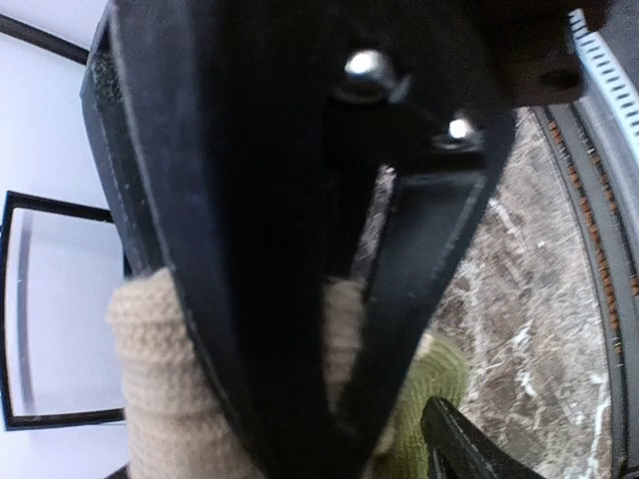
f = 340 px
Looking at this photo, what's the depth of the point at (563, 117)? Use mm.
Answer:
Around 274 mm
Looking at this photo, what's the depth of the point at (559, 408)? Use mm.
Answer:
Around 240 mm
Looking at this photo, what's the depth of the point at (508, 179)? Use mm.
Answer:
Around 305 mm
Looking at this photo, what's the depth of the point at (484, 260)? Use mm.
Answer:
Around 310 mm
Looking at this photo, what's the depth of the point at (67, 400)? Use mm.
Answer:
Around 421 mm
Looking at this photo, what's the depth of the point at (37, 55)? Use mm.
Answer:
Around 537 mm
